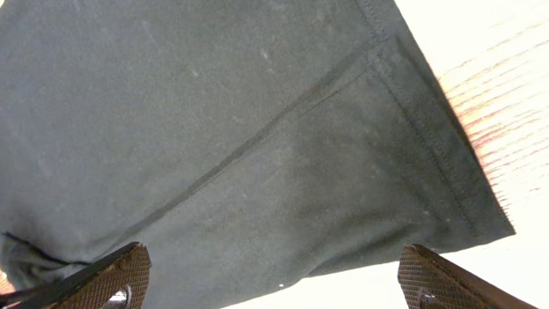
Find which of the spot at pixel 90,21 and the spot at pixel 230,38 lies farther from the camera.
=> spot at pixel 90,21
does the spot at pixel 478,195 exceed 300 millimeters in distance from the camera
(yes/no)
=> No.
closer one? the spot at pixel 60,46 / the spot at pixel 113,289
=> spot at pixel 113,289
How far from the camera would you say the spot at pixel 59,134 is? (in mm) Number only.
=> 303
Camera-to-spot at pixel 157,224 range? (in mm) Number only.
=> 282
The spot at pixel 59,134 is how far from the spot at pixel 60,46? (in mm) Number only.
=> 93
What's the spatial distance between the spot at pixel 230,38 and the spot at pixel 478,195? (in mm) Number only.
=> 189
